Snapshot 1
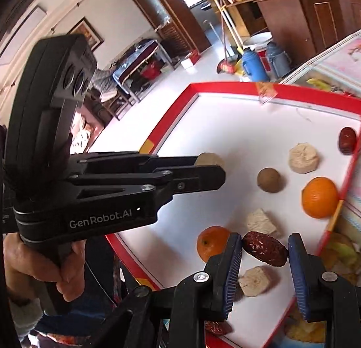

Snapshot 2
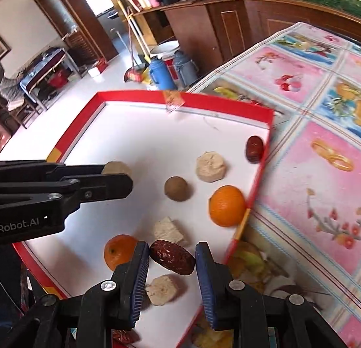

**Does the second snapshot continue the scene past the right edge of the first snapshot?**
yes

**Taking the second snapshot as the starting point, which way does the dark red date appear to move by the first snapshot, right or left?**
right

